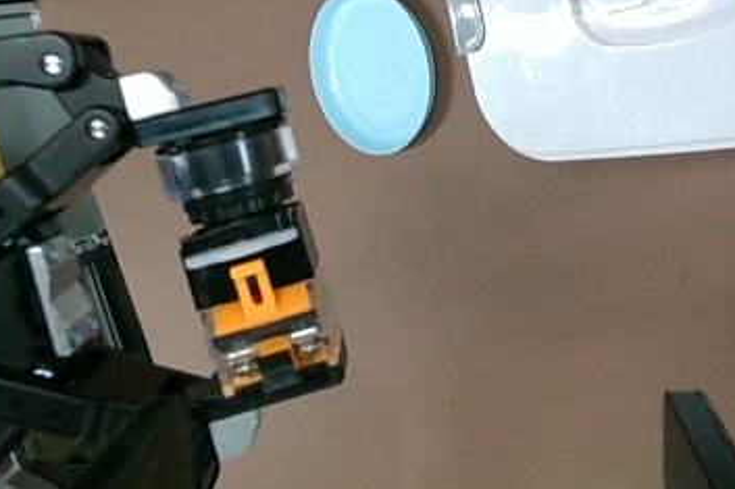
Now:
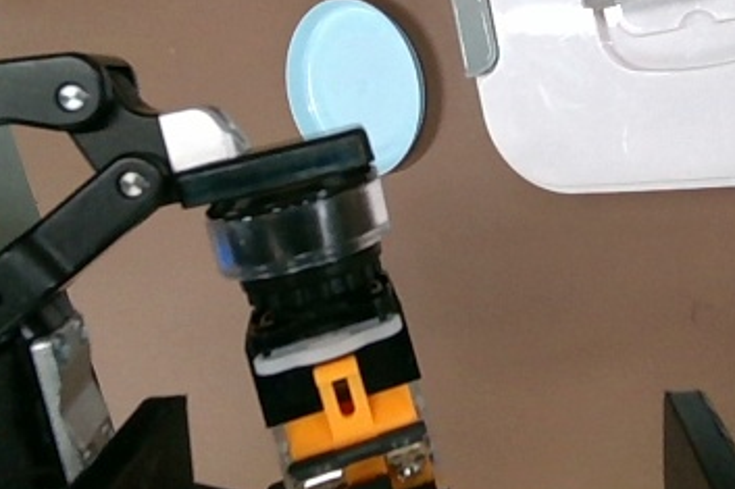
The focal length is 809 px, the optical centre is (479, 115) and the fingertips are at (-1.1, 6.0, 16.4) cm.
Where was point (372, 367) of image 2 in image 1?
[275, 267]
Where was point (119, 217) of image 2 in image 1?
[88, 153]
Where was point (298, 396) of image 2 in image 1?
[219, 287]
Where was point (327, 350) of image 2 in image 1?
[239, 251]
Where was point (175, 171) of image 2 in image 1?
[132, 120]
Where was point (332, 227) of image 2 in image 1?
[249, 160]
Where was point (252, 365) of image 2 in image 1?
[184, 262]
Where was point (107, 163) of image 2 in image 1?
[79, 113]
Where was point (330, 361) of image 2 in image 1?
[241, 259]
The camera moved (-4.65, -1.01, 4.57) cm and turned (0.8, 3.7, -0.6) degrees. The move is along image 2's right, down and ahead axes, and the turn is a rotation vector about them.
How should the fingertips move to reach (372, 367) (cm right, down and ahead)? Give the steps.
In image 1: (275, 267)
Lens distortion: small
With the camera's turn undone = (275, 267) rotated by (-0.8, -3.7, 0.6) degrees = (216, 279)
Parallax in x = 216 - 372 = -156 px
Pixels from centre = 216 - 479 = -263 px
Depth = (focal length · move right - pixels from centre · move ahead) / parallax = (809 · (-4.65) - (-263) · 4.57) / (-156) = (-3761.85 - (-1201.91)) / (-156) = -2559.94 / (-156) = 16.4 cm
Right of the camera = (x - centre x) · depth / focal length = (372 - 479) · 16.4 / 809 = -2.2 cm
Down from the camera = (y - centre y) · depth / focal length = (367 - 115) · 16.4 / 809 = 5.1 cm
From the fingertips = (right, down, depth) - fingertips = (-2.2, 5.1, 16.4) - (-1.1, 6.0, 16.4) = (-1.1, -0.9, 0.0) cm
Between the fingers? yes
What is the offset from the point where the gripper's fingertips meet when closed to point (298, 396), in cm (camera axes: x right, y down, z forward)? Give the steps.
In image 1: (219, 287)
Lens distortion: small
With the camera's turn undone = (219, 287) rotated by (-0.8, -3.7, 0.6) degrees = (157, 300)
Parallax in x = 157 - 298 = -141 px
Pixels from centre = 157 - 479 = -322 px
Depth = (focal length · move right - pixels from centre · move ahead) / parallax = (809 · (-4.65) - (-322) · 4.57) / (-141) = (-3761.85 - (-1471.54)) / (-141) = -2290.31 / (-141) = 16.2 cm
Right of the camera = (x - centre x) · depth / focal length = (298 - 479) · 16.2 / 809 = -3.6 cm
Down from the camera = (y - centre y) · depth / focal length = (396 - 115) · 16.2 / 809 = 5.6 cm
From the fingertips = (right, down, depth) - fingertips = (-3.6, 5.6, 16.2) - (-1.1, 6.0, 16.4) = (-2.5, -0.4, -0.2) cm
Between the fingers? maybe
